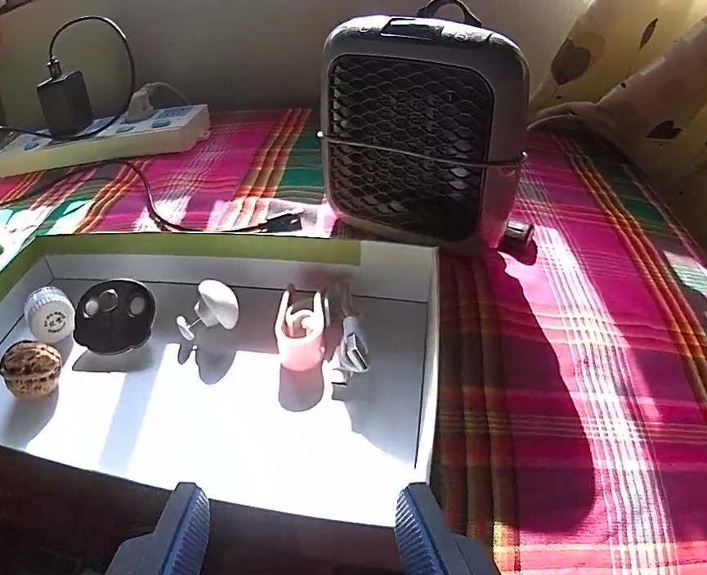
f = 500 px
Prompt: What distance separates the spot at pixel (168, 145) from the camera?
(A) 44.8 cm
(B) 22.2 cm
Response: A

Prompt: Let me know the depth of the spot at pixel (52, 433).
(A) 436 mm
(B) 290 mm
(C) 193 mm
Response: C

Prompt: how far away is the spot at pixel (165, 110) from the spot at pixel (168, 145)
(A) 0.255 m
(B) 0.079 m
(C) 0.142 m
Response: B

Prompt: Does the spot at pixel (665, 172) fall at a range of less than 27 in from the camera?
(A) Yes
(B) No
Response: A

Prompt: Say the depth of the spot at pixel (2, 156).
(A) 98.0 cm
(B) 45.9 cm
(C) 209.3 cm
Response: B

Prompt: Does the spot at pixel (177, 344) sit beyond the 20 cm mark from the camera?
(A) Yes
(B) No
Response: A

